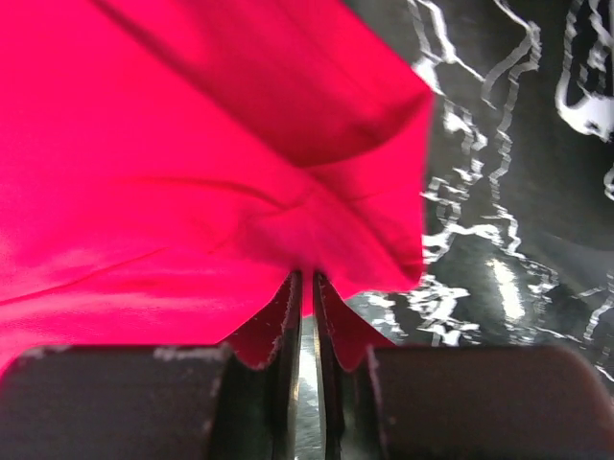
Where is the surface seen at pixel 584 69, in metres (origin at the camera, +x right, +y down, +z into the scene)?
(0.092, -0.055, 0.125)

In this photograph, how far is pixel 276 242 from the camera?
5.50 inches

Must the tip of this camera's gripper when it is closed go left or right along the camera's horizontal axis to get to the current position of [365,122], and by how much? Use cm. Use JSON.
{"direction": "right", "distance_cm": 2.0}

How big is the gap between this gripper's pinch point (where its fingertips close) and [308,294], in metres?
0.008

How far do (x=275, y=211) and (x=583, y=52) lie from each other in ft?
0.38

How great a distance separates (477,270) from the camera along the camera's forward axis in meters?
0.17

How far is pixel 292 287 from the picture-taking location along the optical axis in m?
0.13

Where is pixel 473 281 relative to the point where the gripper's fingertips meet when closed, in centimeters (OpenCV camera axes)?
(7.5, 0.2, 1.9)

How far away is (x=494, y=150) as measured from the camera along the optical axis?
0.14 meters

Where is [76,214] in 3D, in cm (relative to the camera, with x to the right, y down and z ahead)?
(-7.7, -0.7, 12.2)

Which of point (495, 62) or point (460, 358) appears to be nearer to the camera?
point (460, 358)

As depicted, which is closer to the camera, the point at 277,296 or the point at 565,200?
the point at 277,296

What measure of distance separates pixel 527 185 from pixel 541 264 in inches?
1.77

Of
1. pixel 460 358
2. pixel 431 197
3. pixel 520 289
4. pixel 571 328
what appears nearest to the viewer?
pixel 460 358

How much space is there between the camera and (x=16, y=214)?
0.390 ft

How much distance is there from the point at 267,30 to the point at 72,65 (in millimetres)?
54

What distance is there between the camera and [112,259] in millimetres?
132

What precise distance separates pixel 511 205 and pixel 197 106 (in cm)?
12.4

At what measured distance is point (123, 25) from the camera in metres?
0.10

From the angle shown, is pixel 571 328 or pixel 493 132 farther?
pixel 571 328

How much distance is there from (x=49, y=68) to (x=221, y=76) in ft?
0.15

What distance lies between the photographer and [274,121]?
120 millimetres

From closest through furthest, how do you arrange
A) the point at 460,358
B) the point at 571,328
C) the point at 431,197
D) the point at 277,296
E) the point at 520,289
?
the point at 460,358 < the point at 277,296 < the point at 431,197 < the point at 520,289 < the point at 571,328

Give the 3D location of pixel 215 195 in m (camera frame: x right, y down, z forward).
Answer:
(-0.032, -0.013, 0.127)

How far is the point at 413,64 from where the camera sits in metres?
0.12

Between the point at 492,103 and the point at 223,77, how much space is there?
89mm

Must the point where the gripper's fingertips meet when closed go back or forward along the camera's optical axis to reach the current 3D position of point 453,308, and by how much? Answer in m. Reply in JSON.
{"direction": "forward", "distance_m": 0.027}
